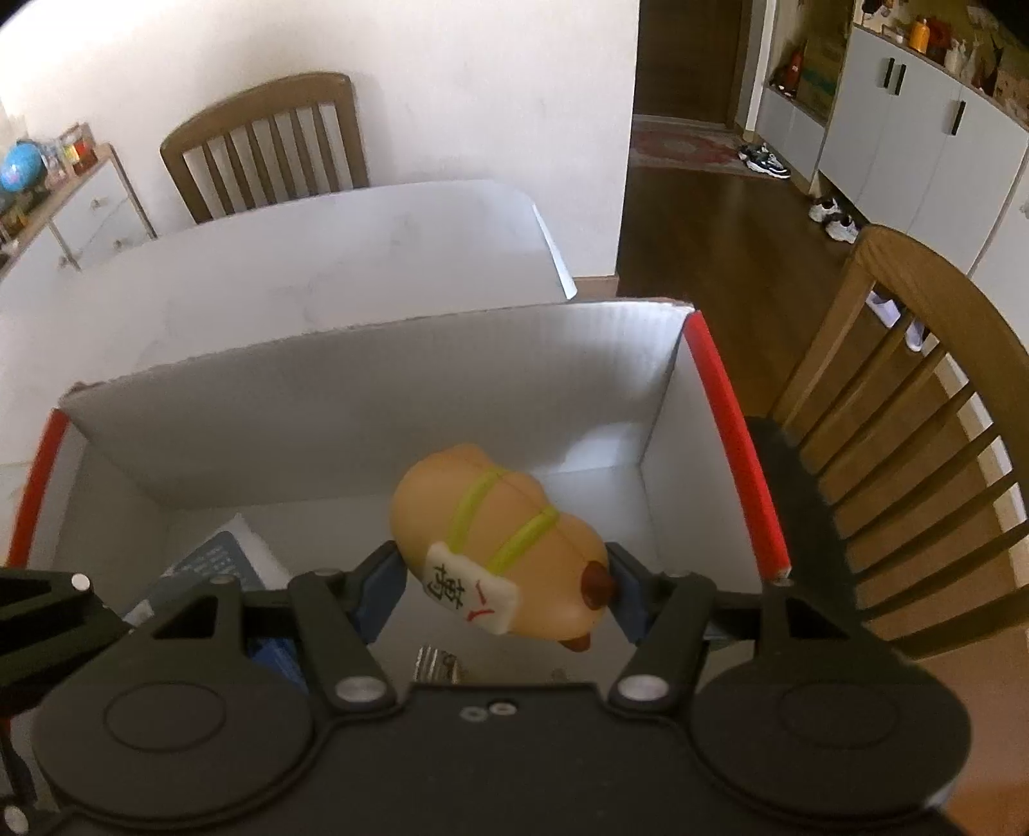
Edge to edge, how wide is the tan toy? approx. 41 millimeters
How far from the camera would you say the tan toy is? approx. 115 millimeters
